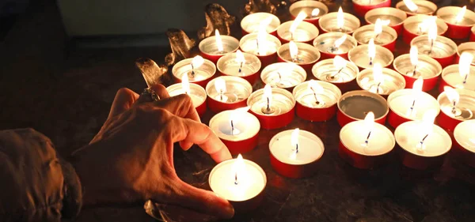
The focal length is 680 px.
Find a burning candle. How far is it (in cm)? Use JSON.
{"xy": [423, 142], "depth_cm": 64.8}
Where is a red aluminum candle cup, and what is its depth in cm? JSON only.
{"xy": [367, 150], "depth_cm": 65.1}
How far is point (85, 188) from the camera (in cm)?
51.9
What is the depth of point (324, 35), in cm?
80.6
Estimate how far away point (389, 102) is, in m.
0.694
